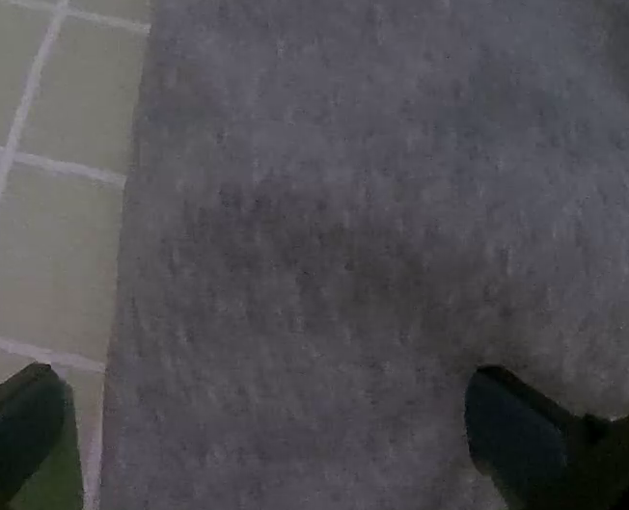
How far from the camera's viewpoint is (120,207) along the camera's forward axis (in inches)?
6.81

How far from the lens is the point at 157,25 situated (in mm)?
172

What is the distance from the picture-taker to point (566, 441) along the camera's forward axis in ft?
0.336

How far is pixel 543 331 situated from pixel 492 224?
0.085 ft

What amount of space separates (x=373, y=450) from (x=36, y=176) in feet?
0.340

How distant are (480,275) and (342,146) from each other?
0.129 ft

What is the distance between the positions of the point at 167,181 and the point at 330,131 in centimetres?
3.6

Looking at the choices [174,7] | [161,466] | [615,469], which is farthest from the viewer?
[174,7]

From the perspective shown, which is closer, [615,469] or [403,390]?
[615,469]

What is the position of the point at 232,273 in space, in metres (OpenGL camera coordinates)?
(-0.017, -0.004, -0.144)

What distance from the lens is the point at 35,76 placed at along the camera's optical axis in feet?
0.579

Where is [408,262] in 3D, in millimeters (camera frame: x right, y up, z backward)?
(19, -2, -145)

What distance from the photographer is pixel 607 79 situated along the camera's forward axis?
7.03 inches

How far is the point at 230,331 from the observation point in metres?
0.144

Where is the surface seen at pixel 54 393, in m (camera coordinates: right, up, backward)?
(-0.047, -0.026, -0.123)

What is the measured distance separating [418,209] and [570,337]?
0.045 meters

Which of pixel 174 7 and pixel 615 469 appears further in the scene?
pixel 174 7

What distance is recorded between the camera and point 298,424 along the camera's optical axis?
0.145 m

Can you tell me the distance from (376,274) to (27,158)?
0.302 feet

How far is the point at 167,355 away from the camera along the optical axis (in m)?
0.144

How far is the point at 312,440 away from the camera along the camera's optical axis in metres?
0.145

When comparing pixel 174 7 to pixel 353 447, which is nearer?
pixel 353 447

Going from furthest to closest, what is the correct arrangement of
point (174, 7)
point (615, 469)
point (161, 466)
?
1. point (174, 7)
2. point (161, 466)
3. point (615, 469)
